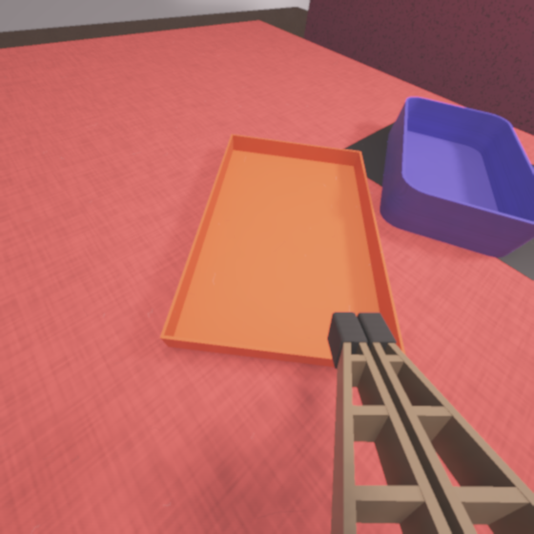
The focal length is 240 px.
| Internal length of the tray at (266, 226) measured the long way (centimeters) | 25.9 cm |
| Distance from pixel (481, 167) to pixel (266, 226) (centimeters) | 34.2 cm |
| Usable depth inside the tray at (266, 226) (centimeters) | 2.0 cm |
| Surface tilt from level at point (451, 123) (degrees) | 90 deg |
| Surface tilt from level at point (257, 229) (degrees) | 0 deg |
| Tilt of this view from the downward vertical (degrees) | 34 deg |
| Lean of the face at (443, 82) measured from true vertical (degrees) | 0 deg |
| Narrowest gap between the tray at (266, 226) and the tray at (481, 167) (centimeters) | 2.1 cm |
